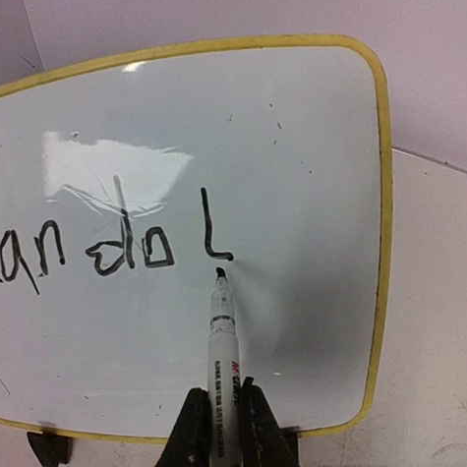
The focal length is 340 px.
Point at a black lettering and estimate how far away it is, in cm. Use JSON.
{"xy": [154, 231], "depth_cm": 14.0}
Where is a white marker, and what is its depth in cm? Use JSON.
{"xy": [224, 379], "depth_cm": 9.0}
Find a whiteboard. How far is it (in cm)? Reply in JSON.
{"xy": [206, 149], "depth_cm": 13.0}
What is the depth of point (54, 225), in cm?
14.1
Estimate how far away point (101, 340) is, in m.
0.15
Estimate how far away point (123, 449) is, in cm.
19.2
